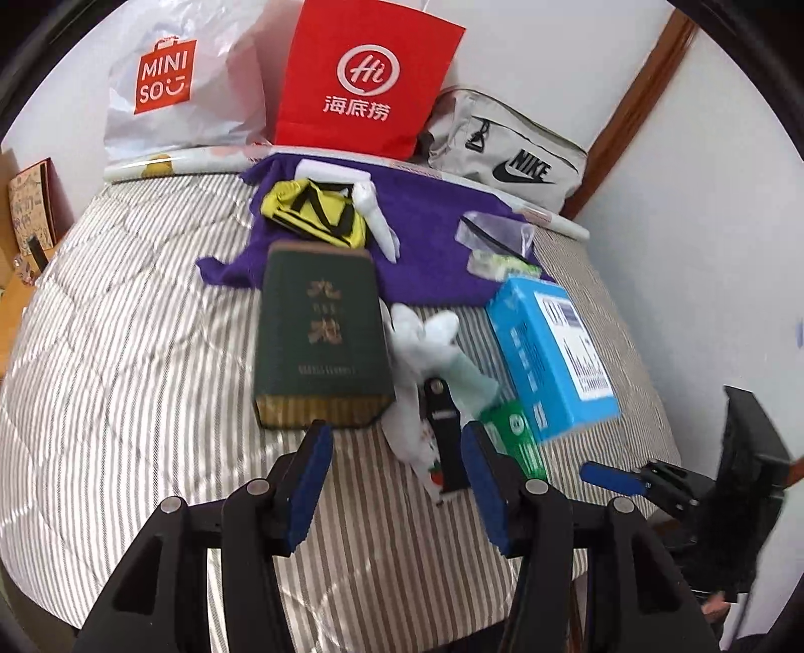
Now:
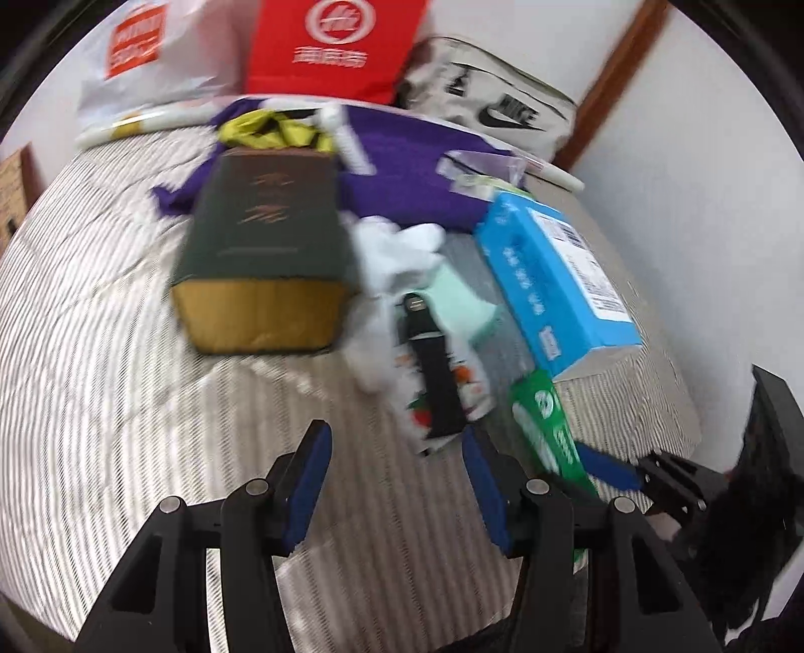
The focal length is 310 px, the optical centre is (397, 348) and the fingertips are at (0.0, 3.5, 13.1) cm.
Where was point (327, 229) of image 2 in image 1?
[376, 350]
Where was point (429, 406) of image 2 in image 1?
[442, 470]
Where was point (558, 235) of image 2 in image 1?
[557, 318]
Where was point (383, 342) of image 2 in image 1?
[410, 418]
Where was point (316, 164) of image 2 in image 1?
[359, 267]
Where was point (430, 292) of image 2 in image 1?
[447, 375]
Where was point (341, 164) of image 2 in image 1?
[372, 243]
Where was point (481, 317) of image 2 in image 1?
[486, 396]
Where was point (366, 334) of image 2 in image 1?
[396, 411]
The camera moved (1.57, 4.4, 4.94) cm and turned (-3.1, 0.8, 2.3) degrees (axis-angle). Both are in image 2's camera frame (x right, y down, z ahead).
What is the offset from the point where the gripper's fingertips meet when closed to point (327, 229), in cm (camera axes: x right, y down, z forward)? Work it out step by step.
In image 1: (376, 350)
Lens distortion: too large to triangulate
Depth by eye ≈ 12.9 cm
Right of the camera ≈ -3.1 cm
Down from the camera ≈ -5.3 cm
From the fingertips = (right, down, depth) - fingertips = (-3.1, -5.3, 12.9) - (0.0, 3.5, 13.1) = (-3.1, -8.8, -0.2) cm
Would the fingertips close on that exact spot? no
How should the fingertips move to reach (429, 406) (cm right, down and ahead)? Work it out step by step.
In image 1: (442, 470)
Lens distortion: too large to triangulate
Depth by eye ≈ 16.5 cm
Right of the camera = (x - centre x) × depth / focal length = (429 - 397) × 16.5 / 310 = 1.7 cm
Down from the camera = (y - centre y) × depth / focal length = (406 - 348) × 16.5 / 310 = 3.1 cm
From the fingertips = (right, down, depth) - fingertips = (1.7, 3.1, 16.5) - (0.0, 3.5, 13.1) = (1.7, -0.4, 3.4) cm
Would the fingertips close on that exact spot? no
